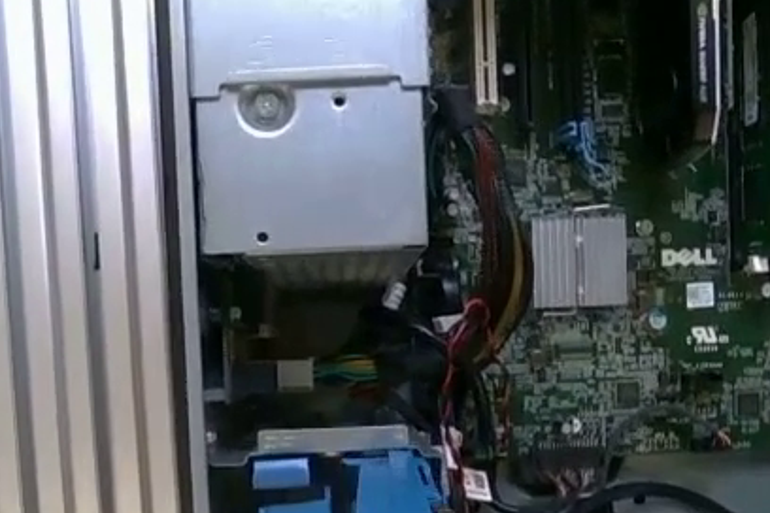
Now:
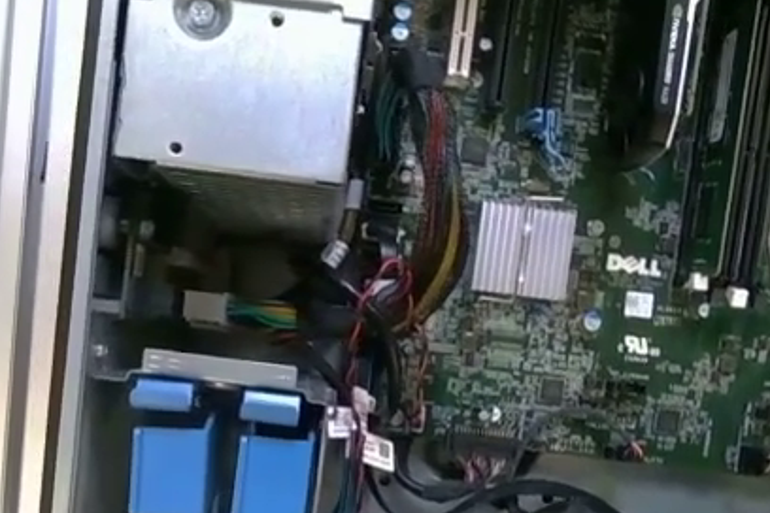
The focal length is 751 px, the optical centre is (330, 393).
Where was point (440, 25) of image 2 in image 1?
[461, 58]
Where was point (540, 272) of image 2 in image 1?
[598, 280]
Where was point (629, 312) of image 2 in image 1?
[691, 303]
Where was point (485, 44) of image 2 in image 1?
[508, 68]
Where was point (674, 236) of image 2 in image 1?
[724, 223]
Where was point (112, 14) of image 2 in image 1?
[184, 118]
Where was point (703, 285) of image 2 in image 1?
[763, 267]
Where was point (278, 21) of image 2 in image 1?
[340, 101]
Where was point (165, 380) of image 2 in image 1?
[280, 458]
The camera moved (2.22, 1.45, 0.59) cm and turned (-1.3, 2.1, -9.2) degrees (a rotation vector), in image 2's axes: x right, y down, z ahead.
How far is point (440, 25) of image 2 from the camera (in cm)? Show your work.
In image 1: (461, 58)
Lens distortion: small
Without the rotation = (461, 58) rotated by (1.3, -2.1, 9.2) degrees = (487, 63)
Disparity in x = 487 - 440 = 47 px
Pixels from centre = 487 - 330 = 157 px
Depth = (focal length · move right - pixels from centre · move ahead) / disparity = (751 · 2.22 - 157 · 0.59) / 47 = (1667.22 - 92.63) / 47 = 1574.59 / 47 = 33.5 cm
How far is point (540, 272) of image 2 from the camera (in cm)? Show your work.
In image 1: (598, 280)
Lens distortion: small
Without the rotation = (598, 280) rotated by (1.3, -2.1, 9.2) degrees = (584, 306)
Disparity in x = 584 - 540 = 44 px
Pixels from centre = 584 - 330 = 254 px
Depth = (focal length · move right - pixels from centre · move ahead) / disparity = (751 · 2.22 - 254 · 0.59) / 44 = (1667.22 - 149.86) / 44 = 1517.36 / 44 = 34.5 cm
